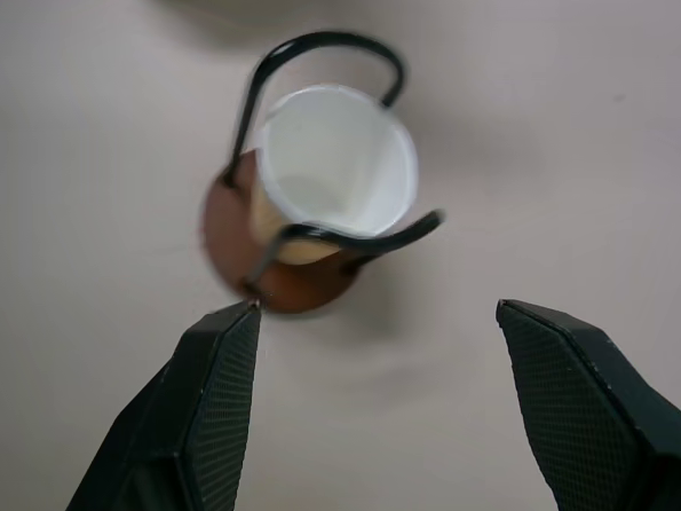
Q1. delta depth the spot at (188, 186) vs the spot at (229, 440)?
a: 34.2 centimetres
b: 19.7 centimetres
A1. b

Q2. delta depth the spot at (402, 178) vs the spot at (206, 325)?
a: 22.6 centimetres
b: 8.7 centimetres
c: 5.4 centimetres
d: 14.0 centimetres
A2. d

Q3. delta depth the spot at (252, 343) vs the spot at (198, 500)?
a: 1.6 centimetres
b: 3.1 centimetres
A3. b

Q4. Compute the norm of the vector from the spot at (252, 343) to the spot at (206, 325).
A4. 1.6 centimetres

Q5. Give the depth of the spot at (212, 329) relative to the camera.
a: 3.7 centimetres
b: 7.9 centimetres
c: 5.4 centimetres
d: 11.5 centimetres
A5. b

